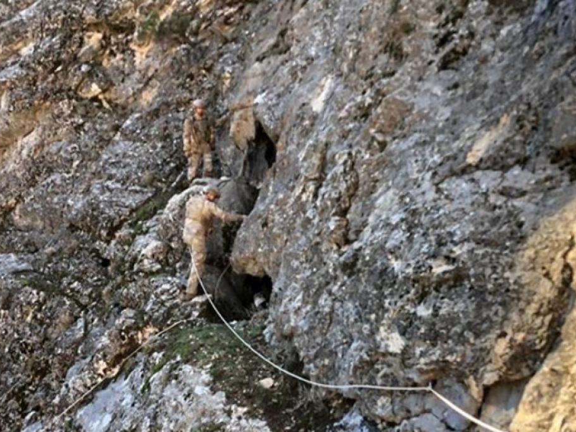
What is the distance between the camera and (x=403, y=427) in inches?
204

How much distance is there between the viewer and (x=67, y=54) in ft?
50.3

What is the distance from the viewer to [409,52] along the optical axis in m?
7.10

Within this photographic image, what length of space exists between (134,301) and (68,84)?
7.31 metres

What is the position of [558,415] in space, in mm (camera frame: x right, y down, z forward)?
(1758, 1299, 4002)

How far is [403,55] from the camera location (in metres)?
7.15

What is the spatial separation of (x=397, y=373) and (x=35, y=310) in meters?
7.73

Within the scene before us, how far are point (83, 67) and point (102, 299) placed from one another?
687cm

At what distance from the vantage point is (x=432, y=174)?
587 cm

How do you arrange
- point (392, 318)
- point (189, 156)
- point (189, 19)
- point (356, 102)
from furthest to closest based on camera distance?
point (189, 19), point (189, 156), point (356, 102), point (392, 318)

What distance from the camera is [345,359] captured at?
595 centimetres

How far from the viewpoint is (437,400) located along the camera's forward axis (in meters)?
5.02

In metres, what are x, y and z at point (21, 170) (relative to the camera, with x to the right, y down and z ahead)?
(-6.00, -1.03, 14.40)

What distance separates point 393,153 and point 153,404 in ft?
13.2

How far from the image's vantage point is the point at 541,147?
5.06 metres

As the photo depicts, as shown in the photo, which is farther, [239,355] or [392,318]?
[239,355]

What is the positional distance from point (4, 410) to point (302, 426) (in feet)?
20.6

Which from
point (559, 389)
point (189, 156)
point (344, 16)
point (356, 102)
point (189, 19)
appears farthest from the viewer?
point (189, 19)

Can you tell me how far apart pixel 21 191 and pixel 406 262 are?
11.0m

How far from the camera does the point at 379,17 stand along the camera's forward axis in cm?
774

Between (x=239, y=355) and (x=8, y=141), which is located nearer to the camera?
(x=239, y=355)

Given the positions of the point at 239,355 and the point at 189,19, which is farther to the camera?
the point at 189,19

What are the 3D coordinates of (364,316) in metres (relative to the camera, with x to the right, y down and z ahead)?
(0.72, 0.94, 5.82)
